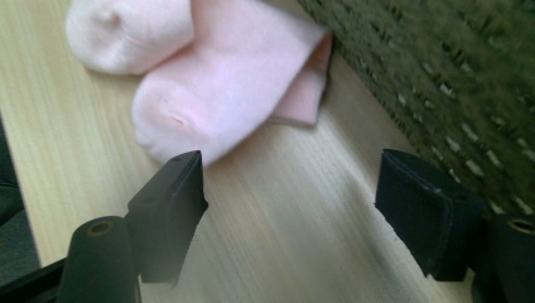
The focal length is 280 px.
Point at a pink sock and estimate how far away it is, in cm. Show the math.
Pixel: (246, 75)
Edge pixels: (146, 75), (321, 90)
Size in pixels = sqrt((321 - 146)^2 + (90 - 75)^2) = 176 px
True size: about 9.0 cm
Depth = focal length * true size / size in pixels = 280 * 9.0 / 176 = 14.3 cm
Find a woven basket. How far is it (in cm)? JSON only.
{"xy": [439, 54], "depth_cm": 8.4}
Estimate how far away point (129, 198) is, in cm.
13.9
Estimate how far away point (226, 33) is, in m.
0.140
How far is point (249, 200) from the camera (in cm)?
13.1
